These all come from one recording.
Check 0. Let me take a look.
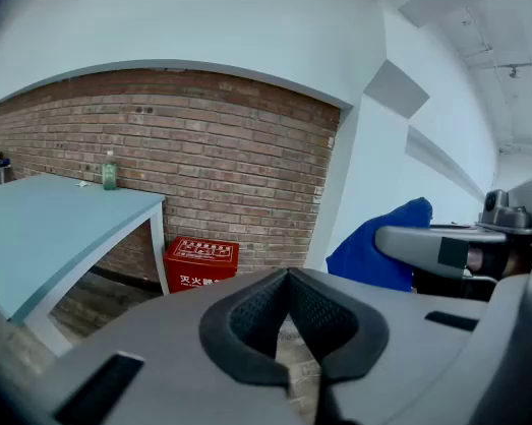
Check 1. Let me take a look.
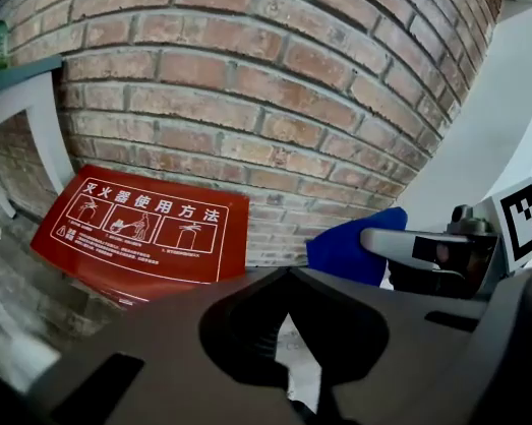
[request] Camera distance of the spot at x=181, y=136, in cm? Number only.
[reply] 24.6
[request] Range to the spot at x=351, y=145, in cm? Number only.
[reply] 27.1
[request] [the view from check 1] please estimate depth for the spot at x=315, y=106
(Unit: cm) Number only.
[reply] 21.5
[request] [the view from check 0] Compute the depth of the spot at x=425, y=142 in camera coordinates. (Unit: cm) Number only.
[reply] 78.0
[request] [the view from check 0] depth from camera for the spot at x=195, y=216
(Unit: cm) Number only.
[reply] 87.1
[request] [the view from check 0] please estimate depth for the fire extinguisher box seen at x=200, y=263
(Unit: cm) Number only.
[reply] 70.3
